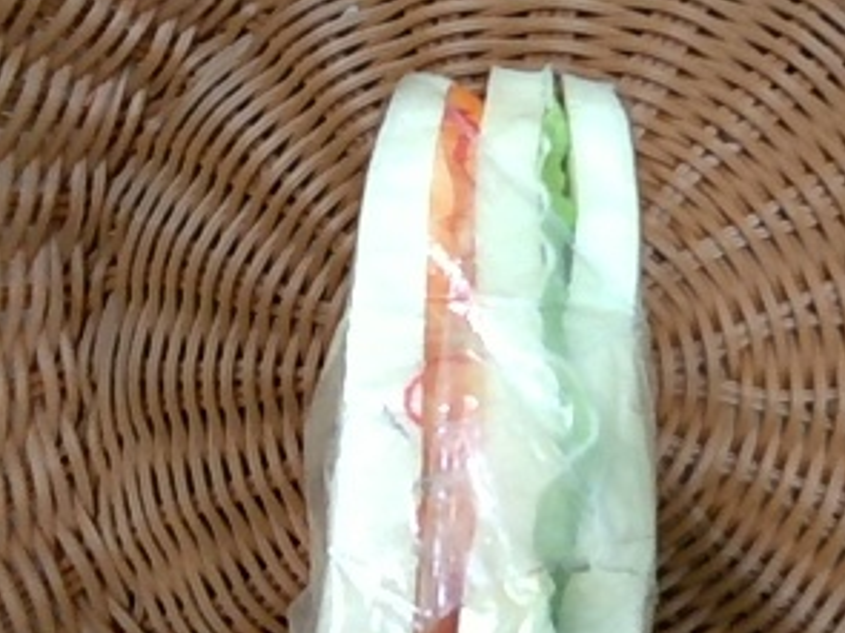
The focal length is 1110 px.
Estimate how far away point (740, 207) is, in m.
0.243
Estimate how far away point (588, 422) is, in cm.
17.7
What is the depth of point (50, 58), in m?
0.241
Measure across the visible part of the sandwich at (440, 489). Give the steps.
True size ~ 5.2 cm
Edge pixels: (318, 483), (652, 501)
Size in the image = sqrt((652 - 318)**2 + (501 - 483)**2) = 334 px
